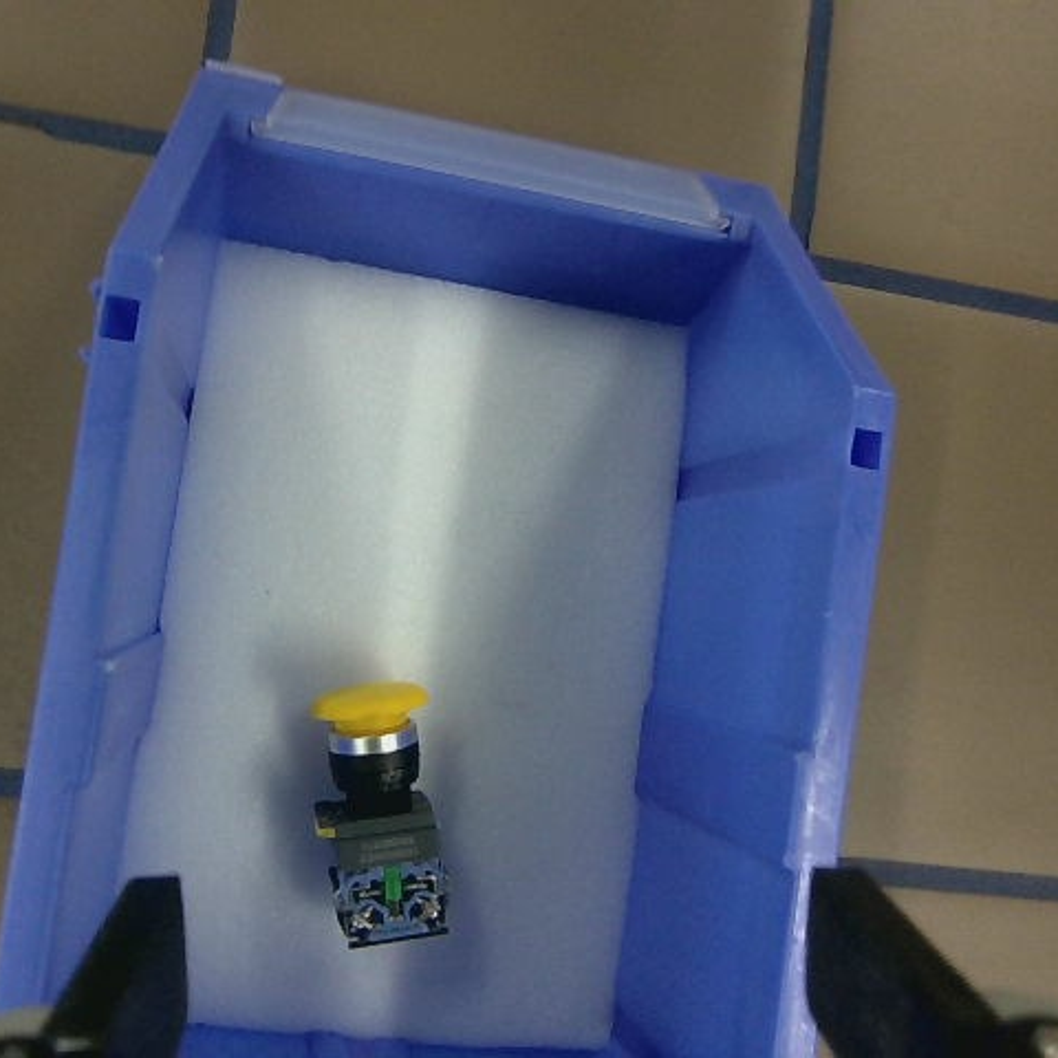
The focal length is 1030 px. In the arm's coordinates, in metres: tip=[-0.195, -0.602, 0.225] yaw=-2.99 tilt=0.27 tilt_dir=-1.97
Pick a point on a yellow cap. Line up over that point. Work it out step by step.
Yellow cap: at (362, 710)
Where the gripper would land: (380, 776)
Error right in the picture ≈ -0.006 m
Error up in the picture ≈ 0.021 m
Picture right, in the arm's axes = (cos(yaw), sin(yaw)) = (cos(-2.99), sin(-2.99)) = (-0.989, -0.151)
Picture up, in the arm's axes = (-sin(yaw), cos(yaw)) = (0.151, -0.989)
Move = error right * picture right + error up * picture up = -0.006 * (-0.989, -0.151) + 0.021 * (0.151, -0.989) = (0.009, -0.020) m
Target = tip + move = (-0.195, -0.602) + (0.009, -0.020) = (-0.186, -0.622) m
Distance to move = sqrt(0.009^2 + (-0.020)^2) = 0.022 m
Lined up to begin with (within 0.02 m)? 0.022 >= 0.02, so no
